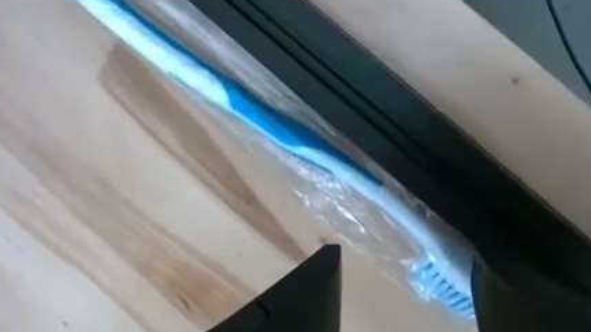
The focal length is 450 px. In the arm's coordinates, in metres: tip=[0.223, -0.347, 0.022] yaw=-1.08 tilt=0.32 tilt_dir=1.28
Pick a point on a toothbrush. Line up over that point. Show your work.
Toothbrush: at (442, 270)
Where the gripper would land: (417, 241)
Offset right in the picture: about 0.007 m
Offset up in the picture: about -0.008 m
Picture right, in the arm's axes = (cos(yaw), sin(yaw)) = (cos(-1.08), sin(-1.08)) = (0.471, -0.882)
Picture up, in the arm's axes = (-sin(yaw), cos(yaw)) = (0.882, 0.471)
Move = offset right * picture right + offset up * picture up = 0.007 * (0.471, -0.882) + (-0.008) * (0.882, 0.471) = (-0.004, -0.010) m
Goal = tip + move = (0.223, -0.347) + (-0.004, -0.010) = (0.219, -0.357) m
Distance to move = sqrt((-0.004)^2 + (-0.010)^2) = 0.011 m
Lined up already (within 0.02 m)? 0.011 < 0.02, so yes
